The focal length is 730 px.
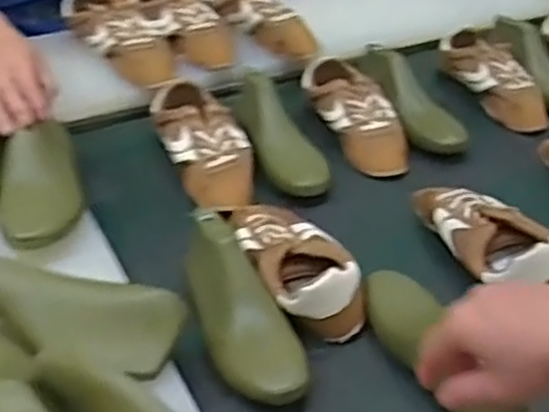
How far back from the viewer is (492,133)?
1.111 meters

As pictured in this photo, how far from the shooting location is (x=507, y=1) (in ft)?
4.701

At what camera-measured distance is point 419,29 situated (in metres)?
1.556

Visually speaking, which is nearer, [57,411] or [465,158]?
[57,411]

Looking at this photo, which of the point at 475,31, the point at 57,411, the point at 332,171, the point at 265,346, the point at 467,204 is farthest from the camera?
the point at 475,31

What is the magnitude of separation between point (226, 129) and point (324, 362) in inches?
16.01

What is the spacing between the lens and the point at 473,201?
34.36 inches

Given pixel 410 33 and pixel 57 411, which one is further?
pixel 410 33

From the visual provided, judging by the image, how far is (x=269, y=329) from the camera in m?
0.740

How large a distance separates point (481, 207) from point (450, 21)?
0.772 m

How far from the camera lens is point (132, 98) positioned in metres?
1.103

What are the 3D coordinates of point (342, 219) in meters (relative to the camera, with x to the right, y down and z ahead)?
(0.090, 0.018, 0.962)

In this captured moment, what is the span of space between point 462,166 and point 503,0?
53.9 cm

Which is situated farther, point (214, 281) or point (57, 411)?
point (214, 281)

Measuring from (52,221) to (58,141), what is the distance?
152mm

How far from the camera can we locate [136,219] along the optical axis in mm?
984

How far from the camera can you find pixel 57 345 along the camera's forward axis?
0.671 meters

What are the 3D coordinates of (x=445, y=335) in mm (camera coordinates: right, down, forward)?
(94, 71, 390)

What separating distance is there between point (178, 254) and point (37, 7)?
0.715 m

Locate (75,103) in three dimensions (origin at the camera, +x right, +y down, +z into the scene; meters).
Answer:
(-0.270, -0.137, 1.093)

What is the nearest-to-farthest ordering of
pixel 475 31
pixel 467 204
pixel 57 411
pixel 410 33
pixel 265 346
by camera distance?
pixel 57 411 → pixel 265 346 → pixel 467 204 → pixel 475 31 → pixel 410 33

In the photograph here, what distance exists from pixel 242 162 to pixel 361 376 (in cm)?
36.4

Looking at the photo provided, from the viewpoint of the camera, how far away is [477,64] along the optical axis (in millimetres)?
1164
